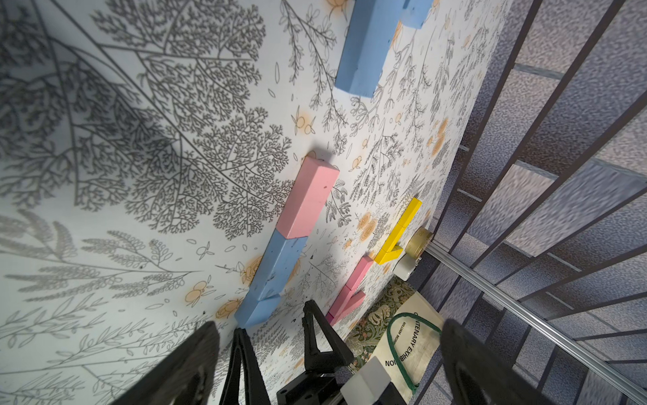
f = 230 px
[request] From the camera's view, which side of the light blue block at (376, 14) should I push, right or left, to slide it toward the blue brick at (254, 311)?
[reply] Right
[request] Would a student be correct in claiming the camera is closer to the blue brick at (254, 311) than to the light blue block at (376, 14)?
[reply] No
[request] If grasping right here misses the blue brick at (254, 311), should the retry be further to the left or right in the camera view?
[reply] Left
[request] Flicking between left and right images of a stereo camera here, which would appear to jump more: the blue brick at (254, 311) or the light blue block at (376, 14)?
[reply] The light blue block
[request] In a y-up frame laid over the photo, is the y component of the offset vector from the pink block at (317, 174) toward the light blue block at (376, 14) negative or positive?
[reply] Positive
